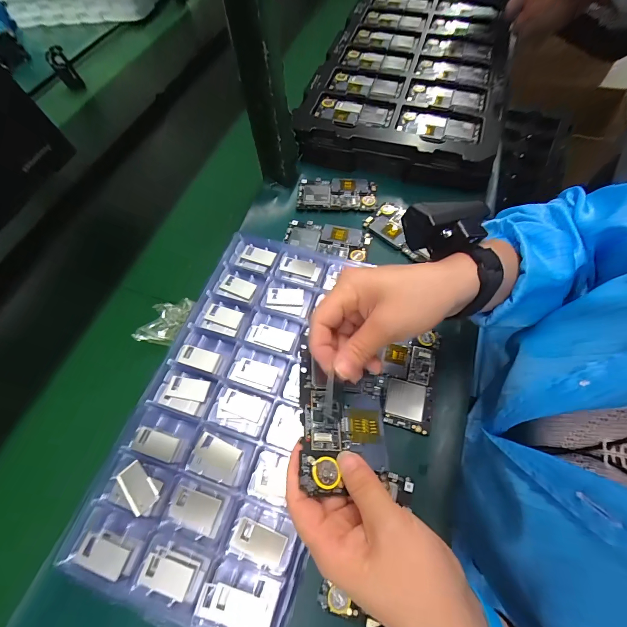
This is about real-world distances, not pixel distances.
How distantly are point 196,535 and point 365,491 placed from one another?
18.5 cm

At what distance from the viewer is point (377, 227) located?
0.467 m

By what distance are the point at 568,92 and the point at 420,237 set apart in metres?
0.998

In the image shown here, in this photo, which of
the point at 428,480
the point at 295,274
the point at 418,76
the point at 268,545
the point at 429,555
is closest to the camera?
the point at 429,555

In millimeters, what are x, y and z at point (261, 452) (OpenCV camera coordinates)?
(-51, 136, 309)

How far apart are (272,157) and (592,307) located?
42.5 cm

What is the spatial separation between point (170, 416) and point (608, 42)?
2.523 ft

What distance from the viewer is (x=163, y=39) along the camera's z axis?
2.749ft

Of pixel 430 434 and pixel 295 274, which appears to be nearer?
pixel 430 434

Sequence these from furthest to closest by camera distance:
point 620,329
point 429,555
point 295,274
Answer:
point 295,274
point 620,329
point 429,555

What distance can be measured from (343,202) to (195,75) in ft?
1.360

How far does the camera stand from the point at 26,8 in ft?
2.780

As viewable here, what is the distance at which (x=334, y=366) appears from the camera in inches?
8.80

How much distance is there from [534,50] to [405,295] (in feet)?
2.326

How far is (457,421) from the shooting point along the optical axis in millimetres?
347

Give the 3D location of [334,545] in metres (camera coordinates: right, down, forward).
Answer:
(0.012, 0.135, 0.183)

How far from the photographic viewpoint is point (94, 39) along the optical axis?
83.4cm

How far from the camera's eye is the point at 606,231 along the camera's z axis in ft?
0.783

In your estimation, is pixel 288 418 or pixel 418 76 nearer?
pixel 288 418

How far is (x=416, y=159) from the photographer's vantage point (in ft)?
1.598

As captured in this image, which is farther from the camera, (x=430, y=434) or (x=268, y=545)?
(x=430, y=434)

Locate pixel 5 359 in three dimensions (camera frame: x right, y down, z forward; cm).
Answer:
(-72.5, 10.8, 73.9)

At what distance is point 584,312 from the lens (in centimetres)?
23.4
